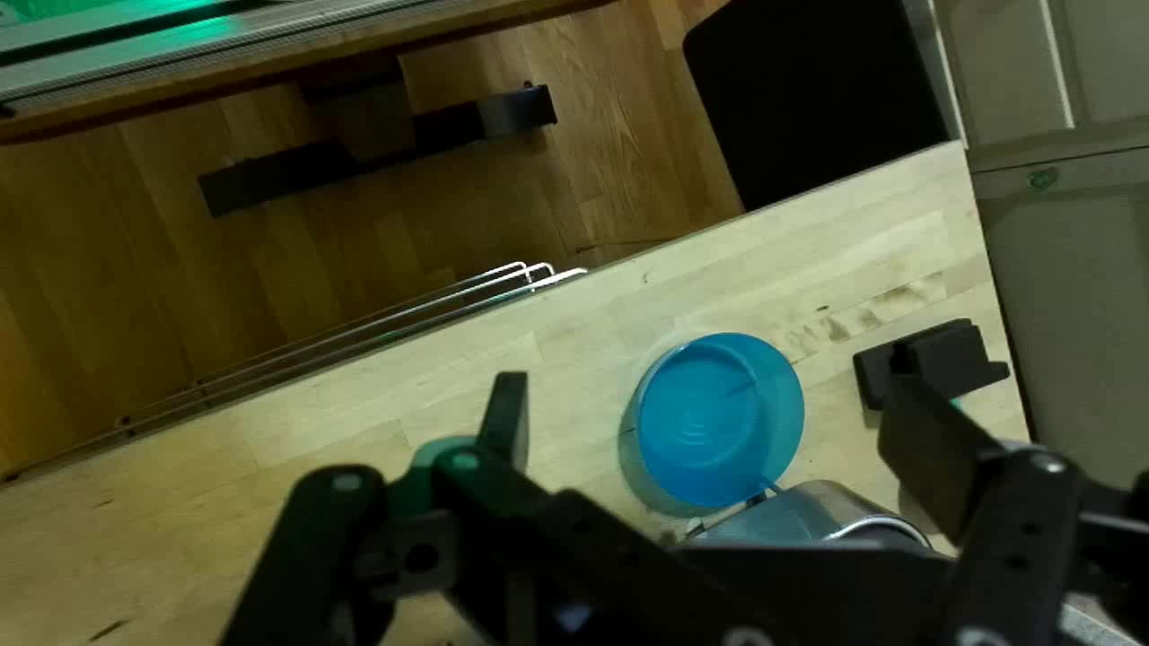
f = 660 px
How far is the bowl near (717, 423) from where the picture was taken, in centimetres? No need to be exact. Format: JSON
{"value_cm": 48}

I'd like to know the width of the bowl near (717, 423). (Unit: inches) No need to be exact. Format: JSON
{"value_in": 5}

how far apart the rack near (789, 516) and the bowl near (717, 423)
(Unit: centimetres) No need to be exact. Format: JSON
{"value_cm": 9}

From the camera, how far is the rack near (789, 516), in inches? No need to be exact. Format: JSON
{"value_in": 16}

